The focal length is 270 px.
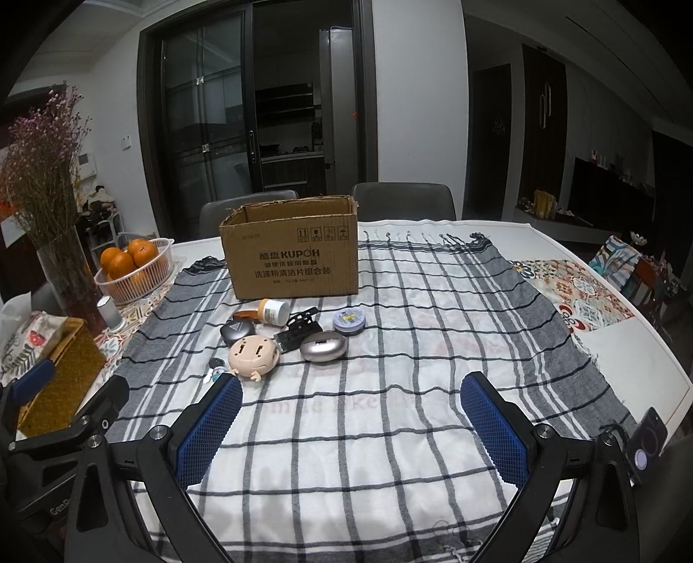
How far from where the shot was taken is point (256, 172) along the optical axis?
1.481 metres

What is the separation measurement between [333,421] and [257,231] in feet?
0.993

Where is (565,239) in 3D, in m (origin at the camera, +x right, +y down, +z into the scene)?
(2.309, -0.635, 2.130)

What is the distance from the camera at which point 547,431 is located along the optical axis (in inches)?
2.35

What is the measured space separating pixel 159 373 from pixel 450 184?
175.5cm

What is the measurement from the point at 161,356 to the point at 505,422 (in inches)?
18.51

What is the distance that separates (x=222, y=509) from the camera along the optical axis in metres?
0.183

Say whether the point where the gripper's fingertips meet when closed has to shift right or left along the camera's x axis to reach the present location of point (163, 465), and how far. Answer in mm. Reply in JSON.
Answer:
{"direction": "left", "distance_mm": 52}

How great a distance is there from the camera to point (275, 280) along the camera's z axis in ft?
1.494

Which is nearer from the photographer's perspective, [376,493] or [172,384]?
[376,493]

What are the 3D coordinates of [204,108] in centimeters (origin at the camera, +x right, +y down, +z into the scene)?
(-93.5, -121.2, 119.4)

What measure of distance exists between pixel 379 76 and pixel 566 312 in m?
1.501

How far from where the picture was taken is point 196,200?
1.553 m

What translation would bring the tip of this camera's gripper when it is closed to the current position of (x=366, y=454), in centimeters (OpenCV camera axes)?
(1.5, 12.6, 11.6)

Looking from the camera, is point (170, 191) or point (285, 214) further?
point (170, 191)

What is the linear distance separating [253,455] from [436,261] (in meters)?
0.522

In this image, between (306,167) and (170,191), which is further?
(306,167)

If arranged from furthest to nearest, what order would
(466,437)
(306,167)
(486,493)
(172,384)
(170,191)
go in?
(306,167) → (170,191) → (172,384) → (466,437) → (486,493)

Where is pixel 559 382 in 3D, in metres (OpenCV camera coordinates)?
(0.301, 0.121, 0.283)

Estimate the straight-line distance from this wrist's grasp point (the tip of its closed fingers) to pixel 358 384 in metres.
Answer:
0.206

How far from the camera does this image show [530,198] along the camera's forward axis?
2.287 m

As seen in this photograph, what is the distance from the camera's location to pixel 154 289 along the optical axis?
0.541 metres

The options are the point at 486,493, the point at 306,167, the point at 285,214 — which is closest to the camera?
the point at 486,493

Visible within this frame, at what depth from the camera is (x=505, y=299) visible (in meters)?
0.451

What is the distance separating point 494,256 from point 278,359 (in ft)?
1.773

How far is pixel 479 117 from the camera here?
2461 millimetres

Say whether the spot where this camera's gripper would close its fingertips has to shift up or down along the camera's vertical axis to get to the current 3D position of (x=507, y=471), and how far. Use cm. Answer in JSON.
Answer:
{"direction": "down", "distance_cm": 1.8}
